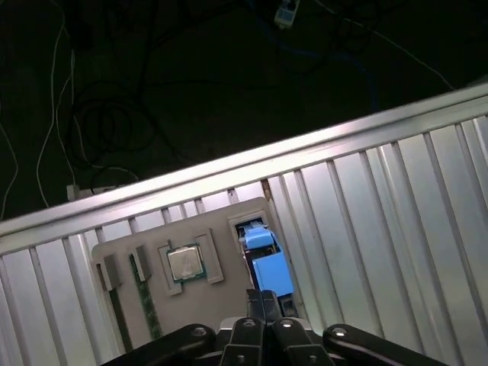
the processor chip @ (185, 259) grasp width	3.3 centimeters.
